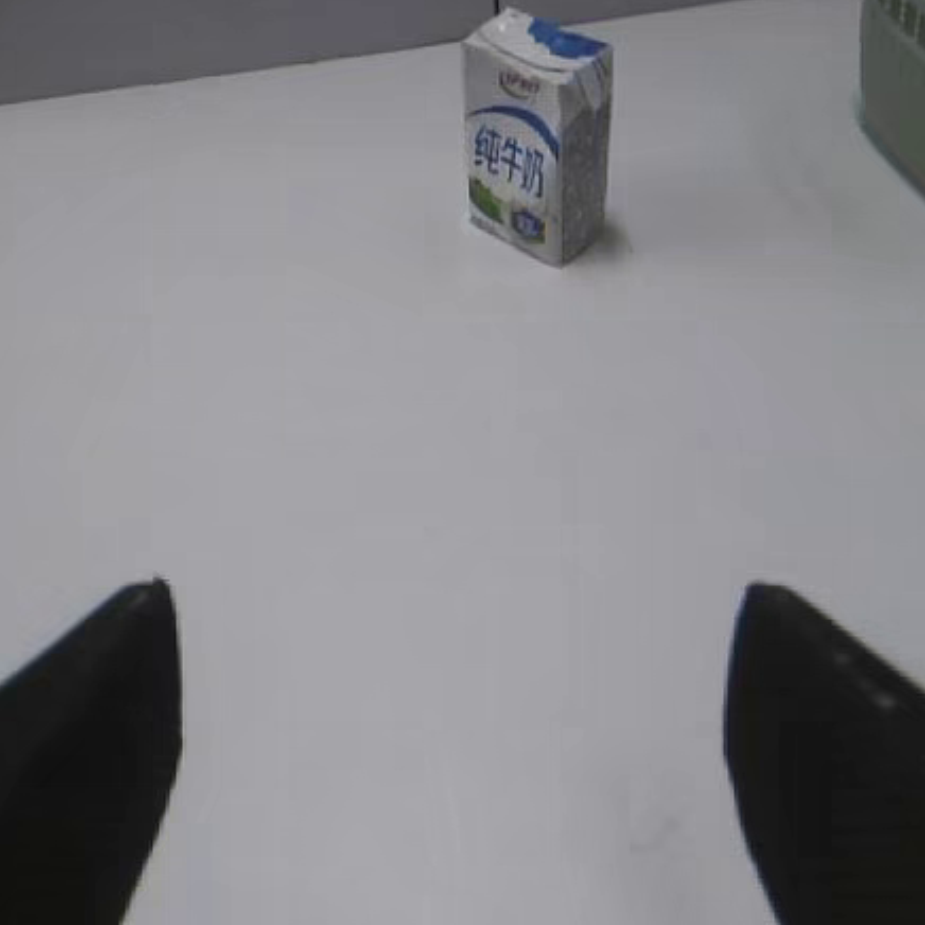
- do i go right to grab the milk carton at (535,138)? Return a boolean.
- true
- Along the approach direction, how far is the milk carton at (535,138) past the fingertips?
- Roughly 0.39 m.
